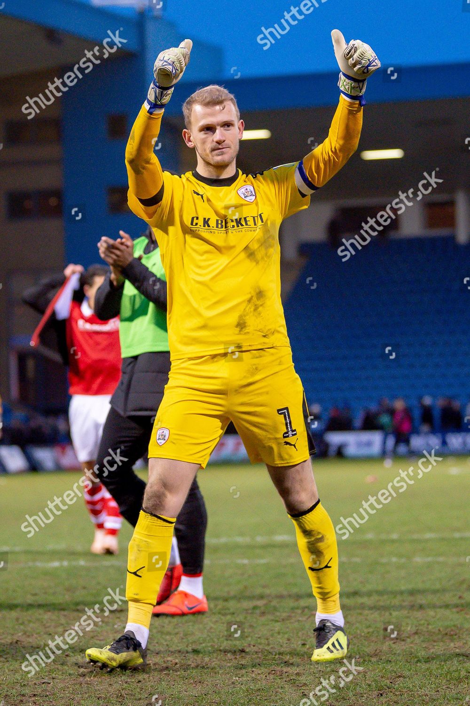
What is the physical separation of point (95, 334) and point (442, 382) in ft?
63.4

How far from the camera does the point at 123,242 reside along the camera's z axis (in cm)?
419

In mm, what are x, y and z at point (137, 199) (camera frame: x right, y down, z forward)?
(-390, -610, 3500)

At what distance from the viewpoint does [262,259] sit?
11.8 feet

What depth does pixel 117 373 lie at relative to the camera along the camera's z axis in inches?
299

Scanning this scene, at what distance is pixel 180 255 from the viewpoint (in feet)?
11.7

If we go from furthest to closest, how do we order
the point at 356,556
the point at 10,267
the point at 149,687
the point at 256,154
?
1. the point at 10,267
2. the point at 256,154
3. the point at 356,556
4. the point at 149,687

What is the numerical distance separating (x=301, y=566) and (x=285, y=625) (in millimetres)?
1864

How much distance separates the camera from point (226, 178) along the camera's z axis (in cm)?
366

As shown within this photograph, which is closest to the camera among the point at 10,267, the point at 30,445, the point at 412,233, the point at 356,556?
the point at 356,556

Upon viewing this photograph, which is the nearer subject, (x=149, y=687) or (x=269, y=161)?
(x=149, y=687)

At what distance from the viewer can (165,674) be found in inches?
135

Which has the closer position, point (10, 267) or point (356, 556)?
point (356, 556)

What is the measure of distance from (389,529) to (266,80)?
15.4 m

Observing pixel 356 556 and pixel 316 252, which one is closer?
pixel 356 556

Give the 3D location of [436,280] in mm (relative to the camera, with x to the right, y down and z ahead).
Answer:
(6197, -2220, 27031)

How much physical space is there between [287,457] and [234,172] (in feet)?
3.99

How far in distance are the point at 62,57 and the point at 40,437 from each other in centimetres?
985

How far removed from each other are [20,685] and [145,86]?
21075 mm

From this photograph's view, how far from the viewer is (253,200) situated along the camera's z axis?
3.62 m

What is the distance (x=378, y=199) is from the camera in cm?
3159

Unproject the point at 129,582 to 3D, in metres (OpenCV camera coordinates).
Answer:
(-0.41, 0.90, 3.45)

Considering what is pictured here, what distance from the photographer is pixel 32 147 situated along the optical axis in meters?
35.7
